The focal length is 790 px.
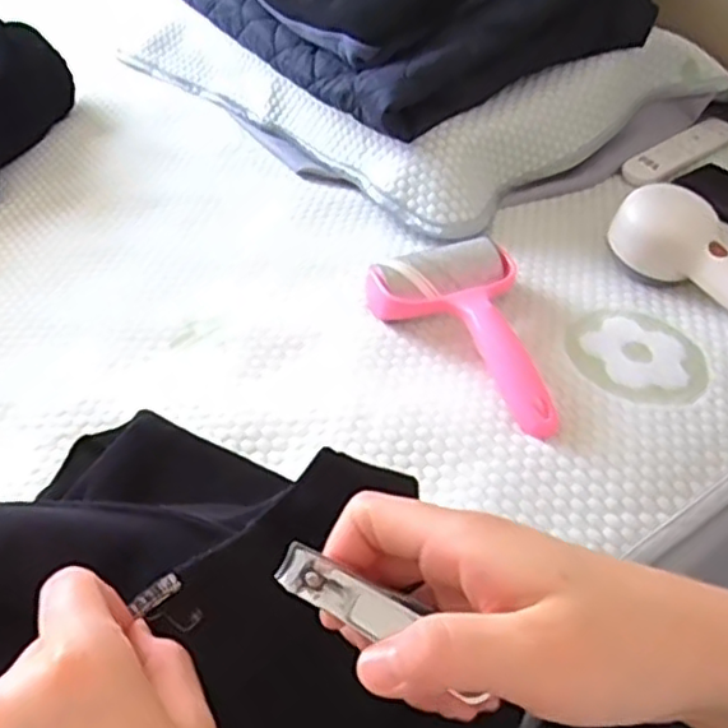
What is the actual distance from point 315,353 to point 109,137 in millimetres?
480

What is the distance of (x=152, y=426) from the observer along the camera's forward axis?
1.640ft

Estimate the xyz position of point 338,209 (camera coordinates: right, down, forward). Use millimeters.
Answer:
(-26, -156, 796)

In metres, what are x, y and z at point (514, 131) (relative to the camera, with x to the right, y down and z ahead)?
(0.141, -0.219, 0.755)

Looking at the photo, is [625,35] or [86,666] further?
[625,35]

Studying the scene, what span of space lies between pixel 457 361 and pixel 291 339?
132 millimetres

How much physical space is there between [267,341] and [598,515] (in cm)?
27.8

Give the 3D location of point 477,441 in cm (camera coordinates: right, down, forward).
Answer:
(7.6, 5.3, 54.8)

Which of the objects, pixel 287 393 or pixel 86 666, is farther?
pixel 287 393

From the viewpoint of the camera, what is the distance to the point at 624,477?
533 mm

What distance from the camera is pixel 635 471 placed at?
1.758 feet

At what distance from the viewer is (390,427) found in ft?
1.82

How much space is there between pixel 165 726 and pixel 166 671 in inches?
1.34

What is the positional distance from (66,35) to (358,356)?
33.71 inches

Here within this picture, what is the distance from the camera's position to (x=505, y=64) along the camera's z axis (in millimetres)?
765

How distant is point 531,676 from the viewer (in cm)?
23.6

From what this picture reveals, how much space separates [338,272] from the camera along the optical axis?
715mm

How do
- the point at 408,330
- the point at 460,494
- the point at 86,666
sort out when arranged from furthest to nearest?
the point at 408,330
the point at 460,494
the point at 86,666

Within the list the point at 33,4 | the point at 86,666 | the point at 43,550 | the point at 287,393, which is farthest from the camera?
the point at 33,4

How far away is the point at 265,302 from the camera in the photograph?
2.223ft

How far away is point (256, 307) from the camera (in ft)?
2.19

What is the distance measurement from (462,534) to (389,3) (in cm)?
59.6

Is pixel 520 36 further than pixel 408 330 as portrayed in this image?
Yes
